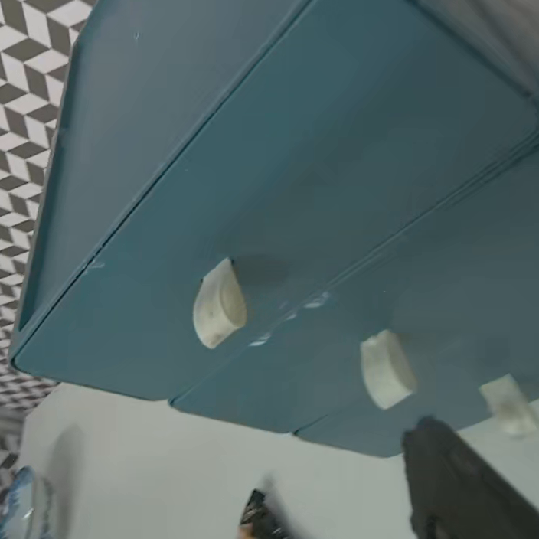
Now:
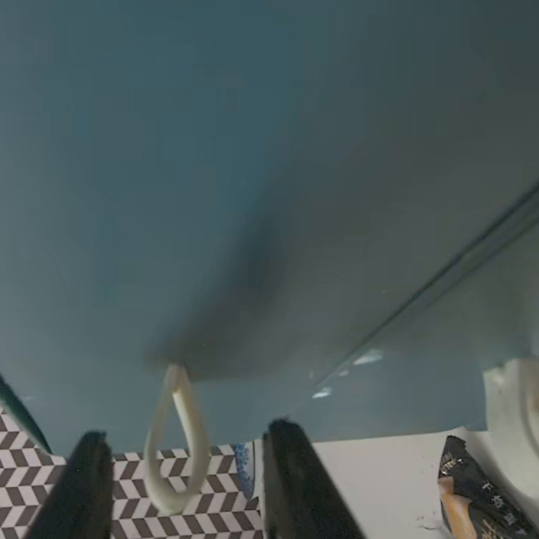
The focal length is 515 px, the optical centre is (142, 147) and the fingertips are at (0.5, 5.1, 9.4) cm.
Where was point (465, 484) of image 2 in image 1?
[261, 529]
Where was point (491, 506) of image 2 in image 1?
out of view
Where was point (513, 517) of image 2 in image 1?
out of view
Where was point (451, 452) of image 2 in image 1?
[253, 503]
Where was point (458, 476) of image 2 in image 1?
[257, 523]
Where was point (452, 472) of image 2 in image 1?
[252, 520]
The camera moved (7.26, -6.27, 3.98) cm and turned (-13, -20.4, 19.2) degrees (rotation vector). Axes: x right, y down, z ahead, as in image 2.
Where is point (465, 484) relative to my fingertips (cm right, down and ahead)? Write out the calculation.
Same point in image 1: (261, 529)
Lens distortion: small
Corrected for the turn = (261, 529) rotated by (13, 20.4, -19.2) degrees = (564, 335)
Disparity in y = 335 − 484 = -149 px
Pixels from centre = 335 − 147 = 188 px
Depth = (focal length × move down − pixels from centre × move ahead) ÷ disparity = (515 × (-6.27) − 188 × 3.98) ÷ (-149) = (-3229.05 − 748.24) ÷ (-149) = -3977.29 ÷ (-149) = 26.7 cm
Right of the camera ≈ 16.7 cm
Down from the camera ≈ 16.3 cm
From the fingertips = (right, down, depth) − fingertips = (16.7, 16.3, 26.7) − (0.5, 5.1, 9.4) = (16.2, 11.2, 17.3) cm
If I closed now, would that point be between the fingertips? no
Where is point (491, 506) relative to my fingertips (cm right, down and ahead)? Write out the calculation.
Same point in image 1: out of view, so can't triangulate
Estimated depth ≈ 25.3 cm
Right of the camera ≈ 17.1 cm
Down from the camera ≈ 16.5 cm
From the fingertips = (right, down, depth) − fingertips = (17.1, 16.5, 25.3) − (0.5, 5.1, 9.4) = (16.6, 11.4, 15.9) cm
If I closed now, would that point be between the fingertips? no
